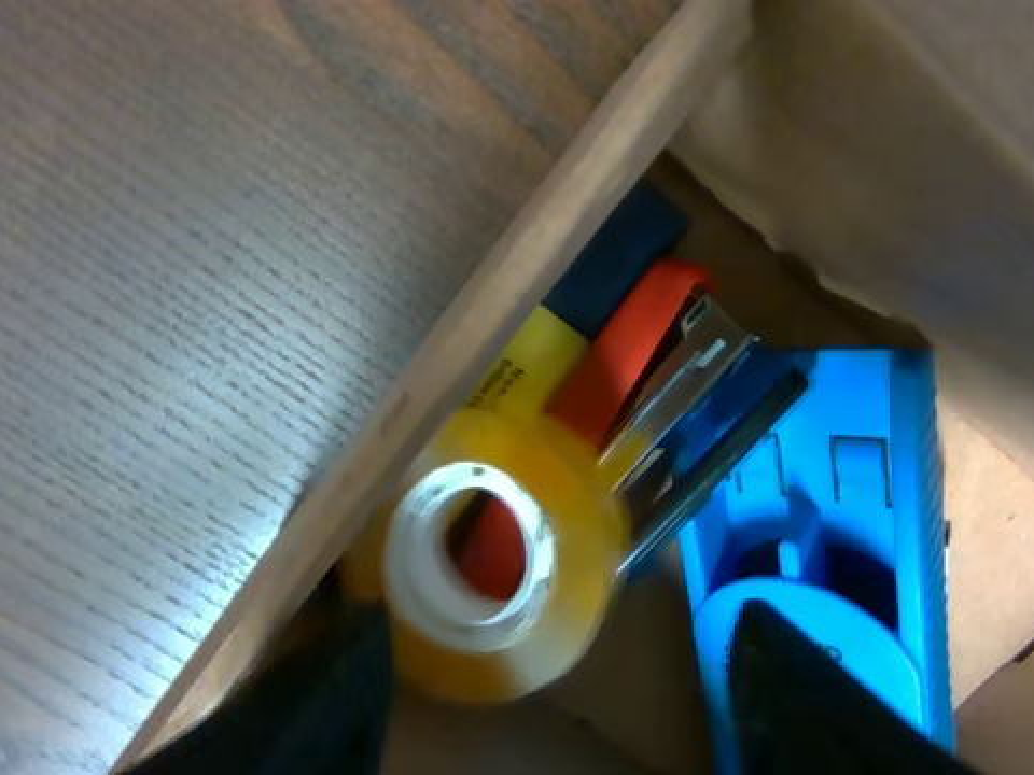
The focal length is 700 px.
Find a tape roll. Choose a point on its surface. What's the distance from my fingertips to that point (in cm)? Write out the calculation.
Where the fingertips would meet: pixel (546, 636), depth: about 9.5 cm
Tape roll: pixel (485, 646), depth: about 14.1 cm
Ahead = object depth - fingertip depth = 14.1 - 9.5 = 4.6 cm
Right of the fingertips: about -1.3 cm
Down from the fingertips: about 1.8 cm
Total distance = sqrt(ahead^2 + right^2 + down^2) = sqrt(4.6^2 + (-1.3)^2 + 1.8^2) = 5.1 cm
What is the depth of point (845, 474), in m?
0.14
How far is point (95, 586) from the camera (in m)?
0.17
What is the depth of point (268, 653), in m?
0.07
